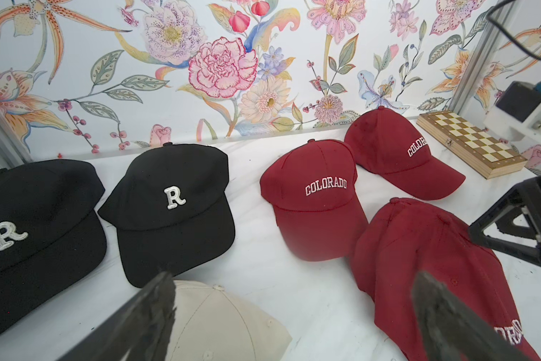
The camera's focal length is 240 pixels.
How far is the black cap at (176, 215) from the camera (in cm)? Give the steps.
Physical size ≈ 19.6 cm
Edges: (148, 150), (197, 264)
Size in pixels = sqrt((197 - 148)^2 + (264 - 150)^2) = 124 px
Depth = focal length * physical size / size in pixels = 240 * 19.6 / 124 = 37.9 cm
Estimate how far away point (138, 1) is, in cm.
44.6
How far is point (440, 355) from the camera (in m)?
0.08
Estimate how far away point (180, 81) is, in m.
0.54
